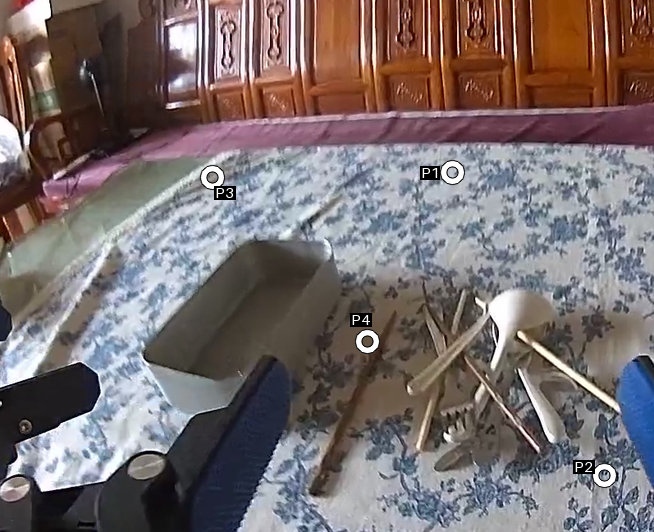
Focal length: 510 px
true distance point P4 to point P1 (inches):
15.0
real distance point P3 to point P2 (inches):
32.9
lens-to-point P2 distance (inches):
11.0
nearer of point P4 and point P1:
point P4
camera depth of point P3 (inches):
37.2
